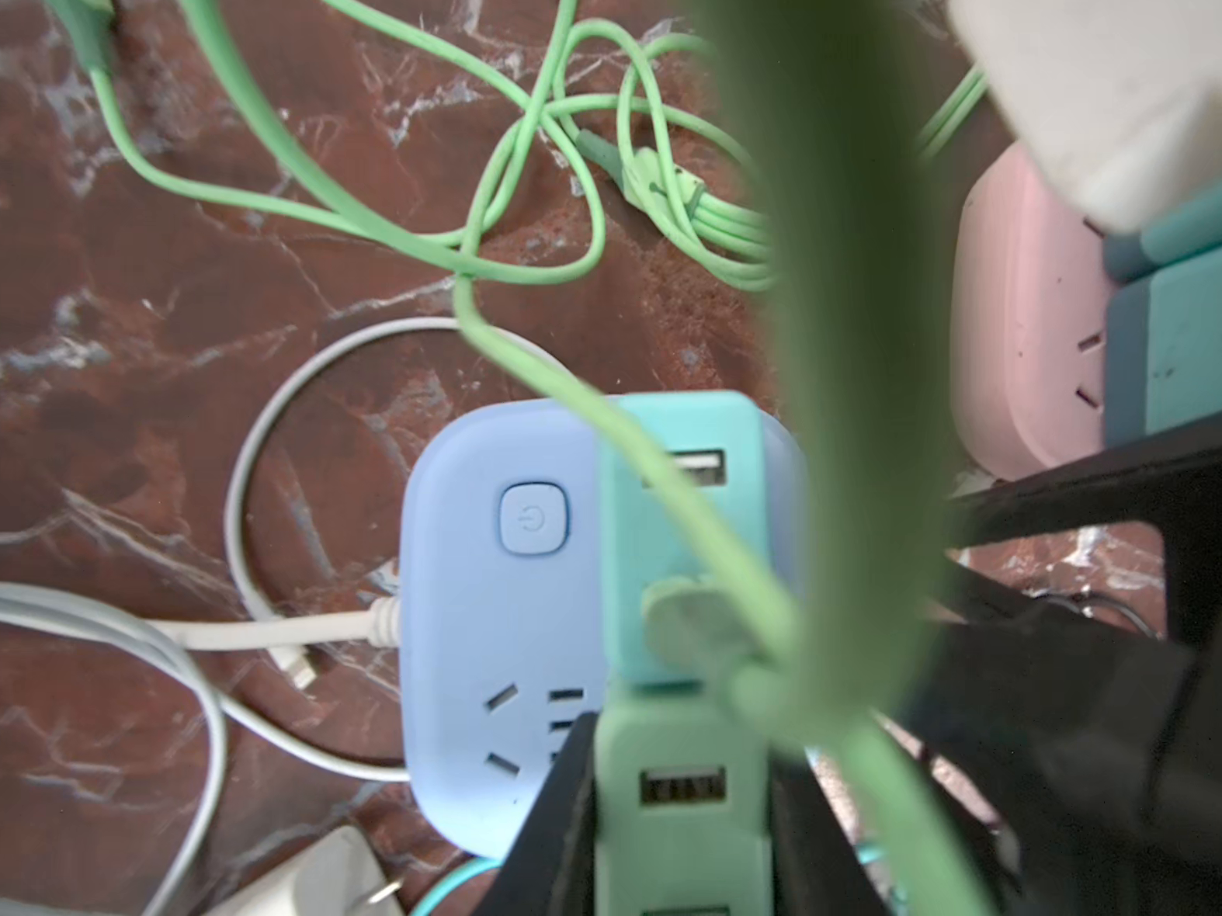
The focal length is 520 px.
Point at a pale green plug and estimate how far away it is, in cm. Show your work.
Location: (682, 797)
Endpoints: (597, 798), (767, 798)
Size in the image = 767 − 597 = 170 px
Physical size ≈ 2.4 cm
Distance = focal length × physical size ÷ size in the image = 520 × 2.4 ÷ 170 = 7.3 cm
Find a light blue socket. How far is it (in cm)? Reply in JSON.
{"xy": [503, 630], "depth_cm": 11.8}
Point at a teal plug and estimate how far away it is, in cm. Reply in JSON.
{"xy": [641, 532], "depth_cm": 7.8}
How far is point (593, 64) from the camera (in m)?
0.160
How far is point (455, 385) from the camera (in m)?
0.154
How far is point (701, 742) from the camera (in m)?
0.075
